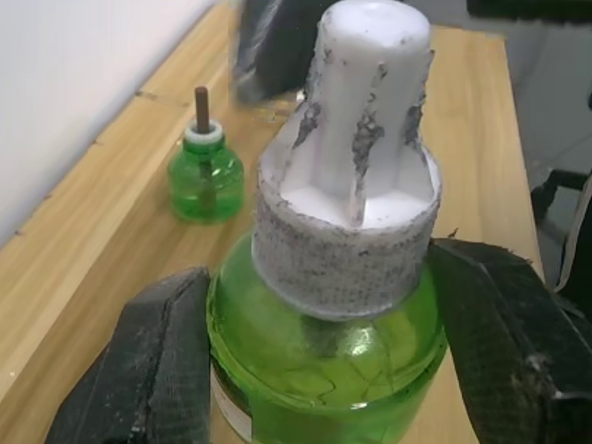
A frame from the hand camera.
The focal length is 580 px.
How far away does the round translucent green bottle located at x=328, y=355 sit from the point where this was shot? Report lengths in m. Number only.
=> 0.088
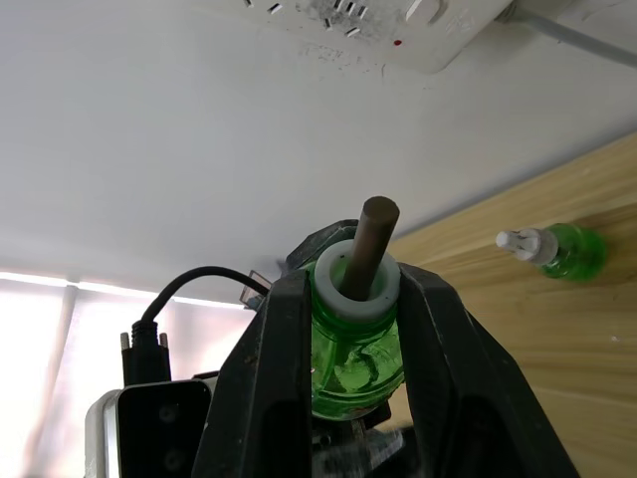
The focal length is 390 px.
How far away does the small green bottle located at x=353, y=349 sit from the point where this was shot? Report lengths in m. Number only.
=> 0.096
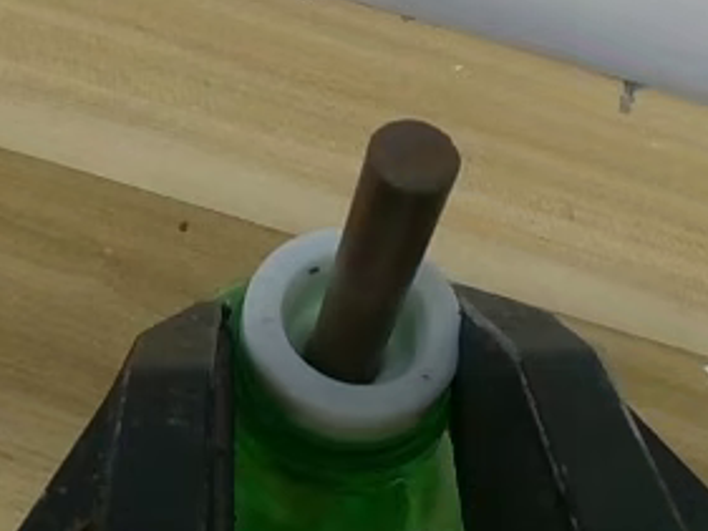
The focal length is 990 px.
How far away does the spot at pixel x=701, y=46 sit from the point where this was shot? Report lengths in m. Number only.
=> 0.190
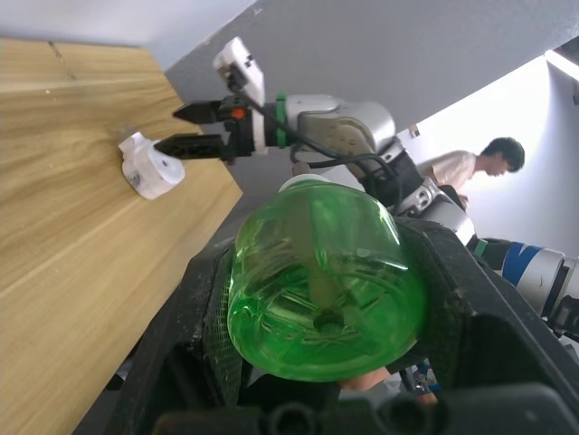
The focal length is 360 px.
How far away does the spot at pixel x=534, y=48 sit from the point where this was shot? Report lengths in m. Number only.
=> 0.751
